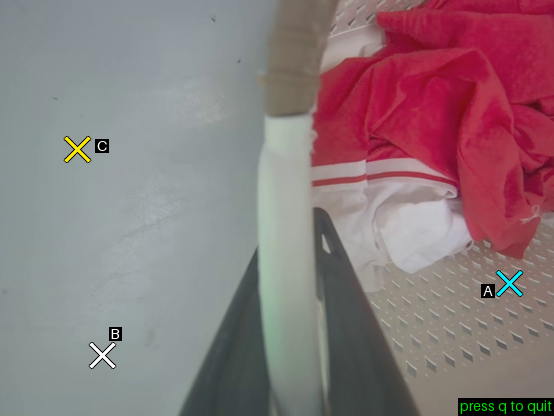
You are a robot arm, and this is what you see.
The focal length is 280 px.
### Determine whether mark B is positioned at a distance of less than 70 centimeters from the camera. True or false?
True

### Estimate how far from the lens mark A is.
21.2 centimeters.

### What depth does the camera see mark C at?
I'd estimate 21.8 centimeters.

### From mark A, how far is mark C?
I'd say 35.2 centimeters.

